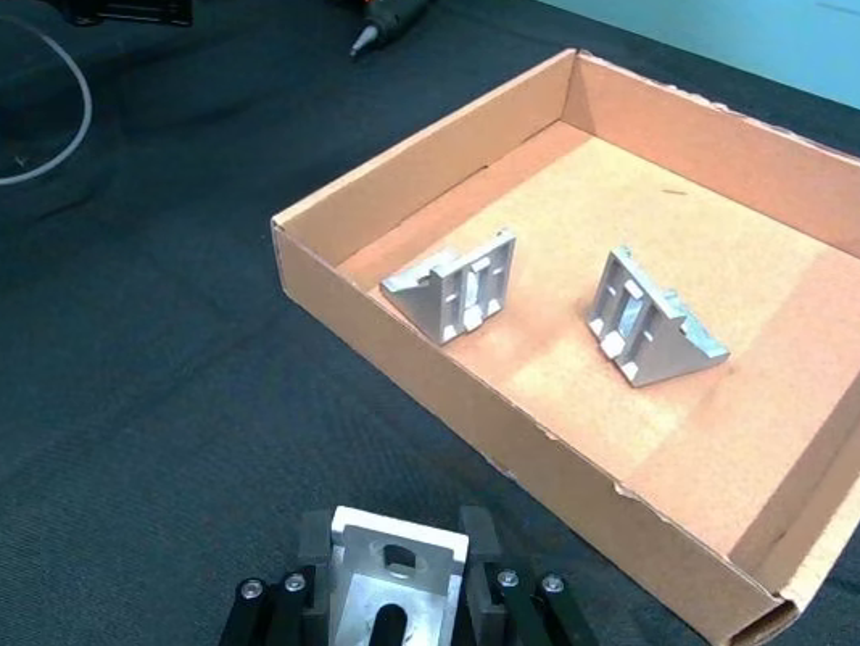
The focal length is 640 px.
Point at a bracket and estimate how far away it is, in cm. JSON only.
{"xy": [648, 331], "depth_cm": 21.5}
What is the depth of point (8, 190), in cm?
32.3
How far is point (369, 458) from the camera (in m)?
0.219
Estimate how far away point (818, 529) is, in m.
0.161
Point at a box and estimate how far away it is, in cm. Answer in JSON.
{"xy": [715, 480], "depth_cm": 21.0}
